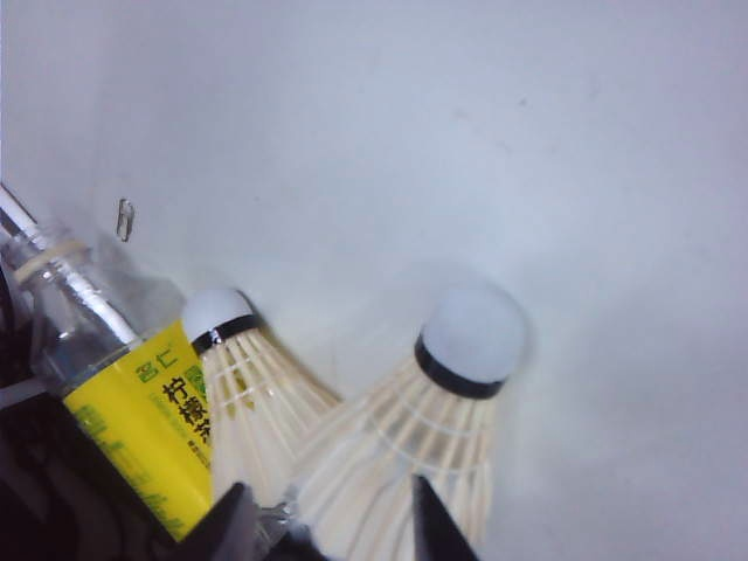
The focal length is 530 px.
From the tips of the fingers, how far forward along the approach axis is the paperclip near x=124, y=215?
16.0 cm
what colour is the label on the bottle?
yellow
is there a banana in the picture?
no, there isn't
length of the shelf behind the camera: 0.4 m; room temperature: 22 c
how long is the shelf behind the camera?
the shelf behind the camera is 0.4 m long.
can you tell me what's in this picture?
two shuttlecocks lie on a pale surface next to a clear plastic bottle with a yellow label, with a small paperclip nearby and the gripper at the bottom edge.
